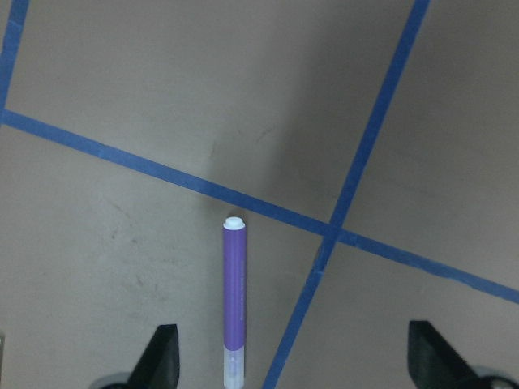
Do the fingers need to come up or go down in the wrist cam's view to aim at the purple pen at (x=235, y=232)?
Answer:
up
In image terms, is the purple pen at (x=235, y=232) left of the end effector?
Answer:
Yes.
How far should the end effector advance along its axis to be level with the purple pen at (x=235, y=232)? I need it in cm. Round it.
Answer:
10
